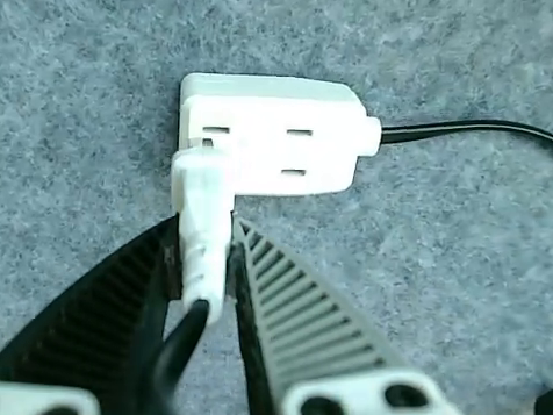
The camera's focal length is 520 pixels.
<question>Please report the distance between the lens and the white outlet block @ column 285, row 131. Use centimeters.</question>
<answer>It's roughly 13.7 cm from the lens.</answer>
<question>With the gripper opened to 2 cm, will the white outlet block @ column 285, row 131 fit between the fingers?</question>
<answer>nope</answer>
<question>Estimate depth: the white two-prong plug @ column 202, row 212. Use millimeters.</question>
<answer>120 mm.</answer>
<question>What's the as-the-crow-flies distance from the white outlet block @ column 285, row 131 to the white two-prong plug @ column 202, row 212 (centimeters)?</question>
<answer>Straight line: 3.3 cm.</answer>
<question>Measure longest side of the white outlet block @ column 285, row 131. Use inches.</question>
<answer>Somewhere around 2.2 in.</answer>
